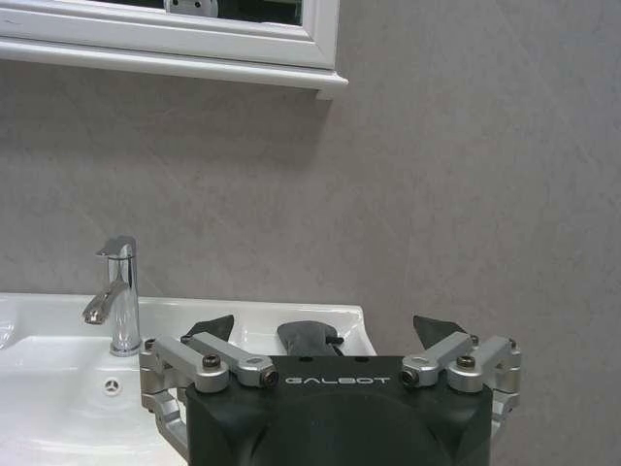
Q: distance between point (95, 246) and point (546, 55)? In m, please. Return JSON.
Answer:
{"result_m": 0.846}
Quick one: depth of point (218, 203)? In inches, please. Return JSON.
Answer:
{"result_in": 25.6}
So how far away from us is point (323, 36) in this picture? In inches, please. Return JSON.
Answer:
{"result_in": 19.9}
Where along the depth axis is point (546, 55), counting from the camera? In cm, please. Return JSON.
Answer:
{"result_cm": 64.9}
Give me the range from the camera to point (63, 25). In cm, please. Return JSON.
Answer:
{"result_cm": 47.4}
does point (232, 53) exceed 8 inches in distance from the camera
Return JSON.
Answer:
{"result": true}
